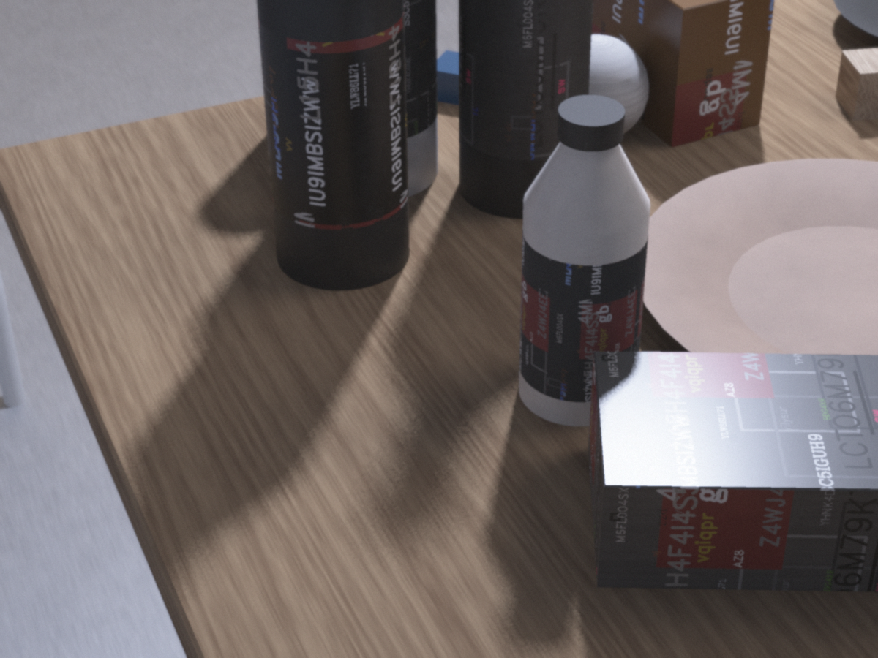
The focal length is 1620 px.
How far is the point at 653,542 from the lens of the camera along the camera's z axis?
691 millimetres

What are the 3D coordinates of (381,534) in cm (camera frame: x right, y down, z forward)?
(-2.6, 9.3, 73.7)

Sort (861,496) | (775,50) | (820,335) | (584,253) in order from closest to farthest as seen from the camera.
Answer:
(861,496), (584,253), (820,335), (775,50)

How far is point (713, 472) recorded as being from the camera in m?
0.68

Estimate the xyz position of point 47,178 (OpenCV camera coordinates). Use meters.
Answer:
(-0.241, -0.093, 1.002)

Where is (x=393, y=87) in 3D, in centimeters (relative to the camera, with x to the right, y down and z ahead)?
(-2.4, -12.6, 84.5)

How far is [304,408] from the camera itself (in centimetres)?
81.3

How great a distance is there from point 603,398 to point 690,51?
34.5 centimetres

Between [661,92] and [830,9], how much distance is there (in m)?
0.24

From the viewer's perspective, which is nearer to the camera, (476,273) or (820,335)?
(820,335)

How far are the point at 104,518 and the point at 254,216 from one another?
1.07 metres

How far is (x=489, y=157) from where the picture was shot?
94.1cm

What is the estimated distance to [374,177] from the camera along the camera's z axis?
86.4cm

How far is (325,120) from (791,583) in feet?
1.09

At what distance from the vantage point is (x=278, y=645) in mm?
682

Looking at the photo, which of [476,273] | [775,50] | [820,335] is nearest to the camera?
[820,335]

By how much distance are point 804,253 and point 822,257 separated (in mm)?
10

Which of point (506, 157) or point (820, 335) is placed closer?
point (820, 335)

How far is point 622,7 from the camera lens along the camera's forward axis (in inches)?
40.73

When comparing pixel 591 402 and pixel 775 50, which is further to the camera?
pixel 775 50

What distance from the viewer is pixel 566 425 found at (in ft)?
2.62

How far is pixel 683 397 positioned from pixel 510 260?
22.2cm

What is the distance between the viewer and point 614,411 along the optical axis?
714 millimetres
